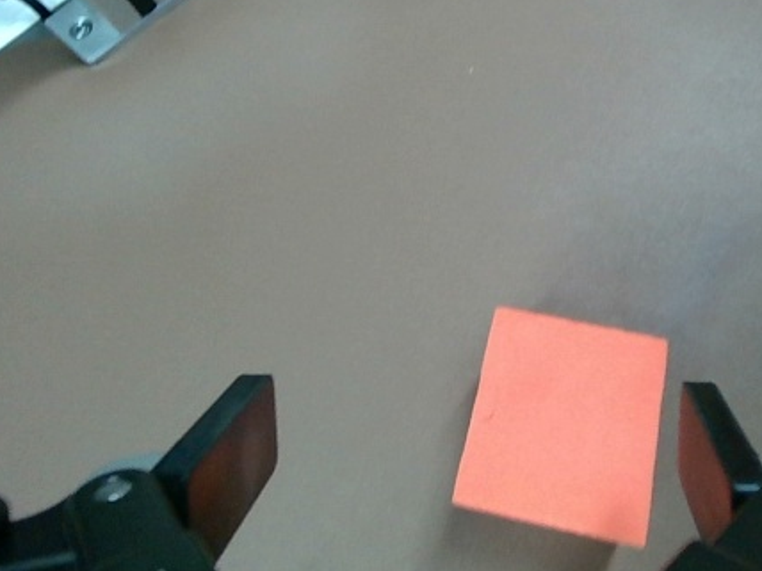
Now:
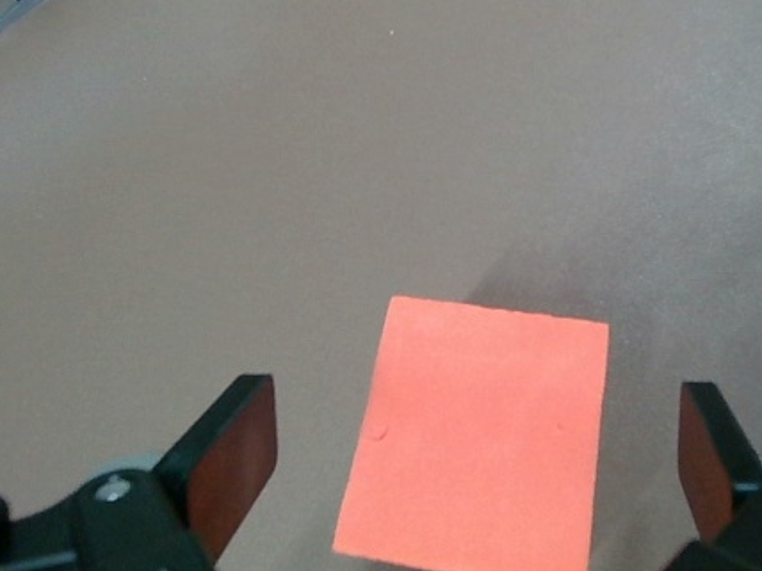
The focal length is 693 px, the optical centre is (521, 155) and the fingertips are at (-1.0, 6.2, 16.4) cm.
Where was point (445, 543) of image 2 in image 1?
[540, 504]
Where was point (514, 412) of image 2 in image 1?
[592, 407]
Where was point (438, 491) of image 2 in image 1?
[534, 465]
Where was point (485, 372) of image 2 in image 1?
[570, 373]
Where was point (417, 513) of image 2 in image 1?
[518, 480]
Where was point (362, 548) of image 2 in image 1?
[476, 504]
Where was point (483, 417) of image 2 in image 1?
[568, 409]
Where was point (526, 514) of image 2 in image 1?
[600, 489]
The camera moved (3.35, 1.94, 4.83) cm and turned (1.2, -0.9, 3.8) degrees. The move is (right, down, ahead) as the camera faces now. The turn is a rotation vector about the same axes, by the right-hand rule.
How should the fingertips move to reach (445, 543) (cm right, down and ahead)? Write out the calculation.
Same point in image 1: (540, 504)
Lens distortion: small
Corrected for the turn = (540, 504) rotated by (-1.2, 0.9, -3.8) degrees = (575, 520)
Disparity in x = 575 − 445 = 130 px
Pixels from centre = 575 − 521 = 54 px
Depth = (focal length × move right − pixels from centre × move ahead) ÷ disparity = (693 × 3.35 − 54 × 4.83) ÷ 130 = (2321.55 − 260.82) ÷ 130 = 2060.73 ÷ 130 = 15.9 cm
Right of the camera = (x − centre x) × depth ÷ focal length = (445 − 521) × 15.9 ÷ 693 = -1.7 cm
Down from the camera = (y − centre y) × depth ÷ focal length = (543 − 155) × 15.9 ÷ 693 = 8.9 cm
Offset = (right, down, depth) − fingertips = (-1.7, 8.9, 15.9) − (-1.0, 6.2, 16.4) = (-0.7, 2.7, -0.5) cm
If I closed now, would that point be between the fingertips? no
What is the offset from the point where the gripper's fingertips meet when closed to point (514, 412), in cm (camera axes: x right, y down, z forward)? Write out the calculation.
Same point in image 1: (592, 407)
Lens distortion: small
Corrected for the turn = (592, 407) rotated by (-1.2, 0.9, -3.8) degrees = (621, 418)
Disparity in x = 621 − 514 = 107 px
Pixels from centre = 621 − 521 = 100 px
Depth = (focal length × move right − pixels from centre × move ahead) ÷ disparity = (693 × 3.35 − 100 × 4.83) ÷ 107 = (2321.55 − 483) ÷ 107 = 1838.55 ÷ 107 = 17.2 cm
Right of the camera = (x − centre x) × depth ÷ focal length = (514 − 521) × 17.2 ÷ 693 = -0.2 cm
Down from the camera = (y − centre y) × depth ÷ focal length = (412 − 155) × 17.2 ÷ 693 = 6.4 cm
Offset = (right, down, depth) − fingertips = (-0.2, 6.4, 17.2) − (-1.0, 6.2, 16.4) = (0.8, 0.2, 0.8) cm
If I closed now, would that point be between the fingertips? maybe
